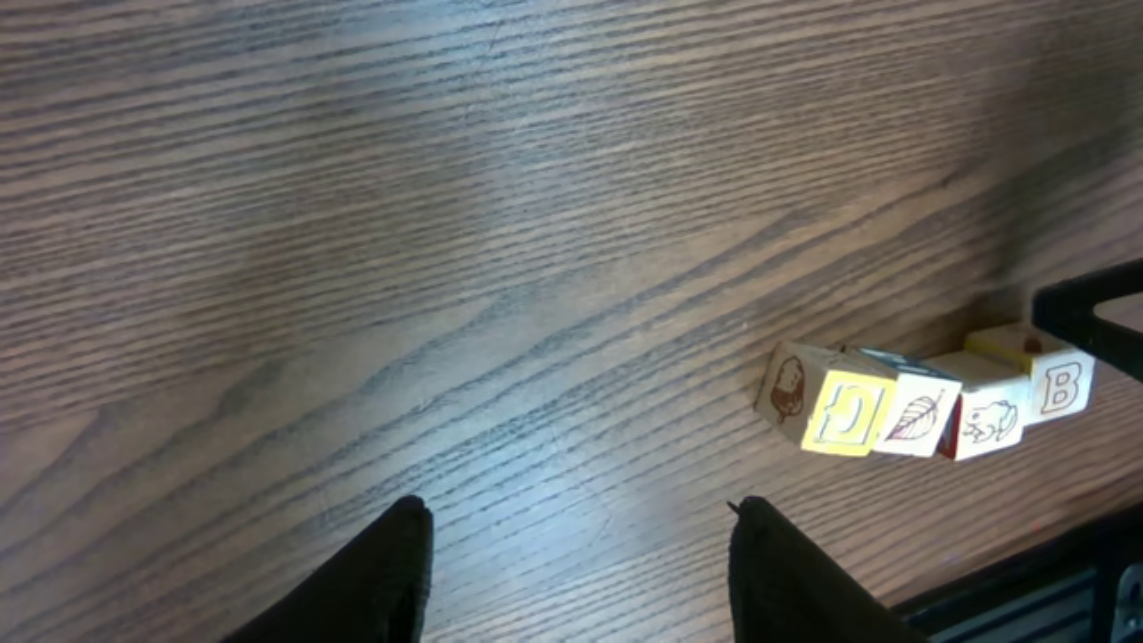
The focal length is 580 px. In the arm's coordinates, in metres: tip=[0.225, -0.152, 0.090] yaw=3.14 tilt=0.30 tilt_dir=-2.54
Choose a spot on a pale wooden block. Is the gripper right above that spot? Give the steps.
Pale wooden block: pixel (1054, 363)
Spot straight below the gripper: (495, 339)
Gap right in the picture ≈ 0.204 m
Gap up in the picture ≈ -0.016 m
Picture right, in the arm's axes = (cos(yaw), sin(yaw)) = (cos(3.14), sin(3.14)) = (-1.000, 0.002)
Picture up, in the arm's axes = (-sin(yaw), cos(yaw)) = (-0.002, -1.000)
Move = gap right × picture right + gap up × picture up = 0.204 × (-1.000, 0.002) + (-0.016) × (-0.002, -1.000) = (-0.204, 0.016) m
Target = tip + move = (0.225, -0.152) + (-0.204, 0.016) = (0.021, -0.136) m
Distance to move = √((-0.204)² + 0.016²) = 0.205 m
Lined up (within 0.02 m)? 0.205 ≥ 0.02, so no
